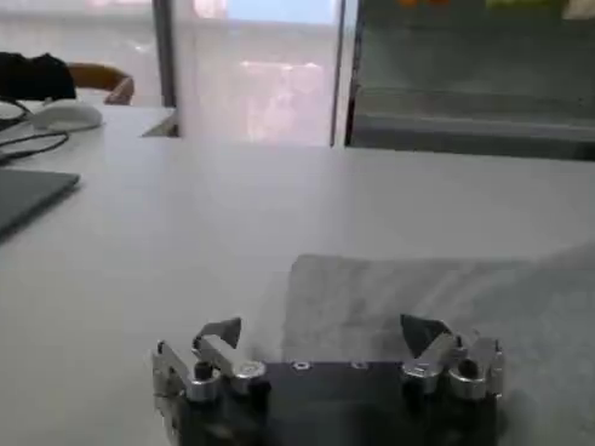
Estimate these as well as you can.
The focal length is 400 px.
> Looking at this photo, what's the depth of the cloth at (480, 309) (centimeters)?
26.6 centimeters
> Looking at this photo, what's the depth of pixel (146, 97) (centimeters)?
173.0 centimeters
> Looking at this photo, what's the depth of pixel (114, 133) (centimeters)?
60.2 centimeters
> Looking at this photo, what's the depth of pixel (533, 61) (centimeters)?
136.9 centimeters
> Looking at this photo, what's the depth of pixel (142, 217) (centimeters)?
36.6 centimeters
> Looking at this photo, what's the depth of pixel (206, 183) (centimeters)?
44.4 centimeters
